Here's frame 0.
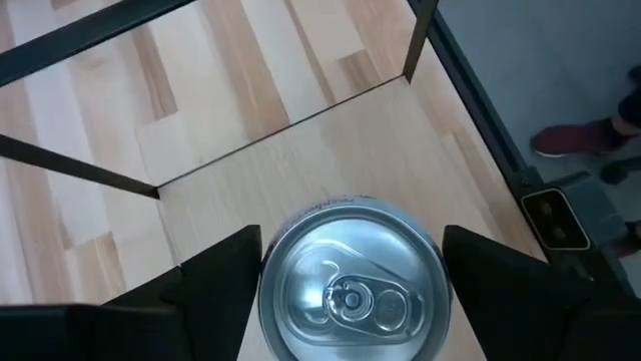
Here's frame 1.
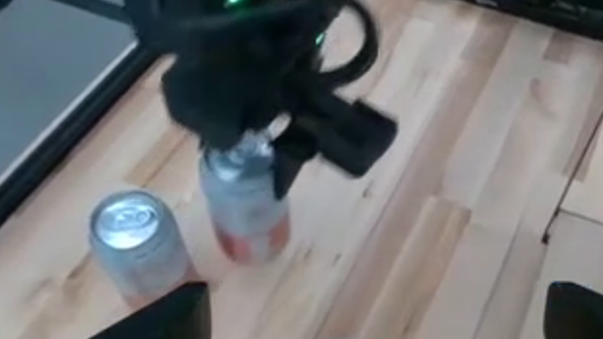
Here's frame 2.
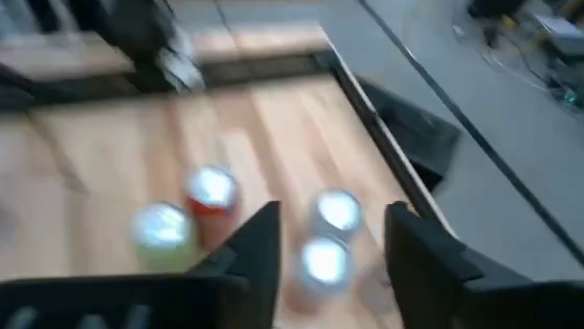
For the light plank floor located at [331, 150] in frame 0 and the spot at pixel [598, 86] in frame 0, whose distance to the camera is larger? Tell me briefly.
I think the spot at pixel [598, 86] in frame 0.

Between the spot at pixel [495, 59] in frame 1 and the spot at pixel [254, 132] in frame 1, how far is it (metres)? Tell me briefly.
Close to 0.473 m.

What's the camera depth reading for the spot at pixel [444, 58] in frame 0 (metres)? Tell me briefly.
It's 0.288 m away.

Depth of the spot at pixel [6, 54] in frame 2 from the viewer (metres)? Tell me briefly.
0.577 m, roughly.

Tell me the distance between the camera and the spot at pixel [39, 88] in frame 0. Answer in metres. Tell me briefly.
About 0.329 m from the camera.

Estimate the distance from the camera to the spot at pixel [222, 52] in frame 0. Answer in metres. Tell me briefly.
About 0.314 m.

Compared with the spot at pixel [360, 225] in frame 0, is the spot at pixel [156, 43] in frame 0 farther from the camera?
Yep

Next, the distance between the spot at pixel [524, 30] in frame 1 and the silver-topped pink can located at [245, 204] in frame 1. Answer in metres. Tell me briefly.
About 0.483 m, straight-line.

